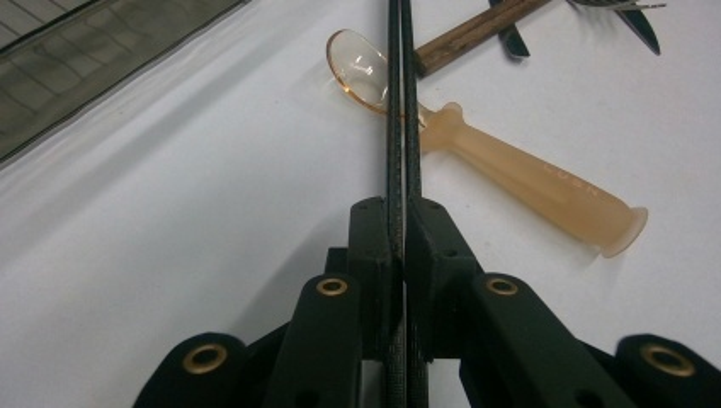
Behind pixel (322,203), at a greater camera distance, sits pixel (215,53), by 1in.
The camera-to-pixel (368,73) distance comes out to 6in.
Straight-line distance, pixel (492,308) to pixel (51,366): 5in.
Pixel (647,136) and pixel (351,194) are 5in apart.
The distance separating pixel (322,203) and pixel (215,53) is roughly 3in.
